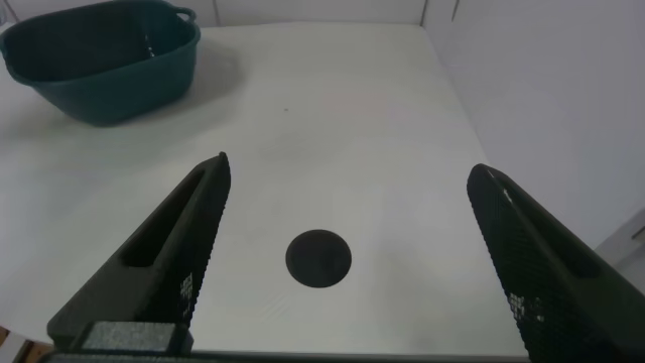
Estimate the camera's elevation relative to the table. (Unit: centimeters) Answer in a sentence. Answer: The lens's height over the table is 25.4 cm.
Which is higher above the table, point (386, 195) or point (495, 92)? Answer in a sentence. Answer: Of point (386, 195) and point (495, 92), point (495, 92) is higher.
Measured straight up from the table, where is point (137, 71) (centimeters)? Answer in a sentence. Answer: Point (137, 71) is 7.3 cm above the table.
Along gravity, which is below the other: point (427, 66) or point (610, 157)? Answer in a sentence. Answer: The one that's lower is point (427, 66).
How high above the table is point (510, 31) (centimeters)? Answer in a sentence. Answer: Measured up from the table, point (510, 31) is at 11.7 cm.
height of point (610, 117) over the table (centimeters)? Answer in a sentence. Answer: Measured up from the table, point (610, 117) is at 12.4 cm.
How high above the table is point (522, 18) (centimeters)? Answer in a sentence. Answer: Measured up from the table, point (522, 18) is at 13.4 cm.
